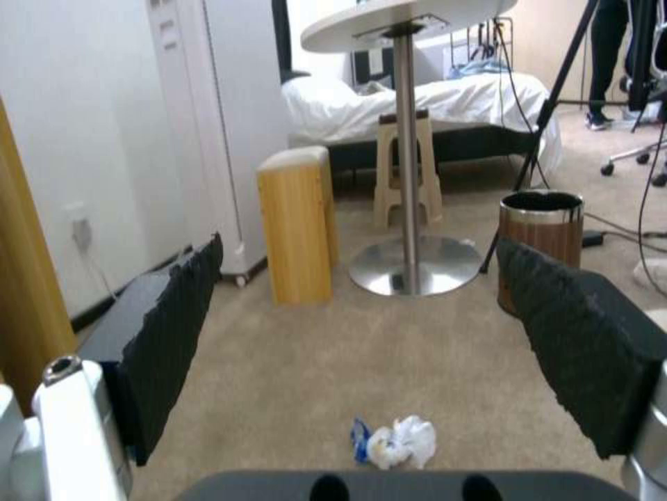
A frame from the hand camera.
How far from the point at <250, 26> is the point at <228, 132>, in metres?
About 0.428m.
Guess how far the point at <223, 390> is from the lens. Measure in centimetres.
Depth: 98.5cm.
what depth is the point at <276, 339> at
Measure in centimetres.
That's 116.9cm.
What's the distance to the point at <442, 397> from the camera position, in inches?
I'd say 33.2in.
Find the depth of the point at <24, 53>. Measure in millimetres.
Approximately 1312mm.
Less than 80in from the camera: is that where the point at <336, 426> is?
Yes.
